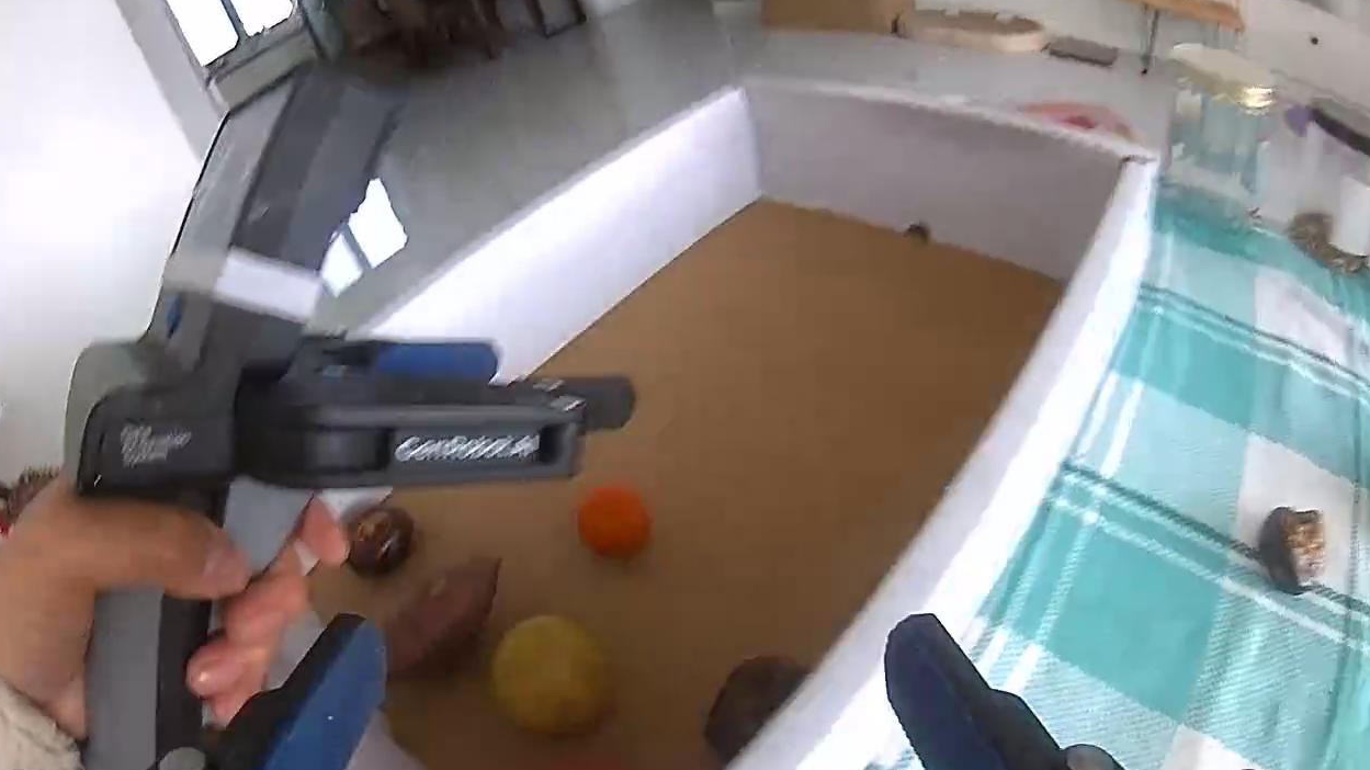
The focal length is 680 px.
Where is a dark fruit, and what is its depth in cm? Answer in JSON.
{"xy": [763, 683], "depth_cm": 22.2}
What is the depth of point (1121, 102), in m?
1.49
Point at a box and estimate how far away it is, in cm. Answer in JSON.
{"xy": [794, 0], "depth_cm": 237.7}
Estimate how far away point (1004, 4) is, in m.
1.97
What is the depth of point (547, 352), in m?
0.45
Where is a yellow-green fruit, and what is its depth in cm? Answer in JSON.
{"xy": [551, 678], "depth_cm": 24.9}
